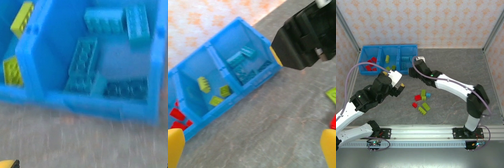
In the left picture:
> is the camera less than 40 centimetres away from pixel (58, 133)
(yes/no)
yes
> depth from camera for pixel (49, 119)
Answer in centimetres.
33
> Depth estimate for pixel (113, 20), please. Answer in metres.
0.34
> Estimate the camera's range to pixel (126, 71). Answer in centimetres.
33
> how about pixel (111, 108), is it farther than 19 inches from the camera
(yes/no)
no
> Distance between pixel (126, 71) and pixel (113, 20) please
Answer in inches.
3
